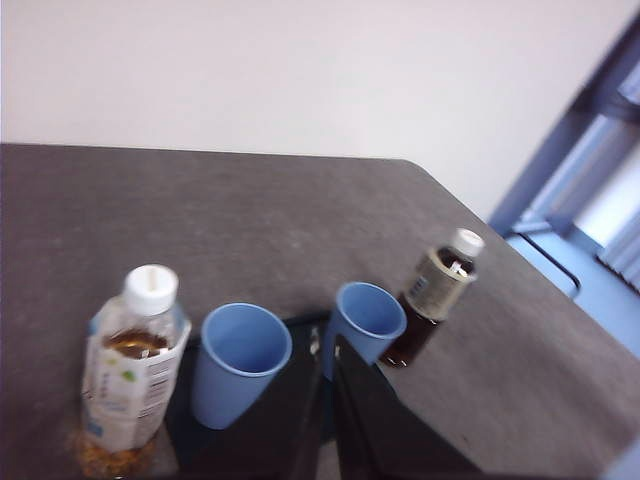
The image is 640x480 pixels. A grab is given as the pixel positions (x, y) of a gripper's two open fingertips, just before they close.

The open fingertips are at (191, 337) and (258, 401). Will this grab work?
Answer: Yes

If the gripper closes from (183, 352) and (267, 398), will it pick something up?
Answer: Yes

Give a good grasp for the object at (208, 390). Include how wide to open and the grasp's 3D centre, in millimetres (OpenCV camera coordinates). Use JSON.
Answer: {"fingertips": [[195, 333], [260, 398]], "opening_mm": 90, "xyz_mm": [-95, 117, 428]}

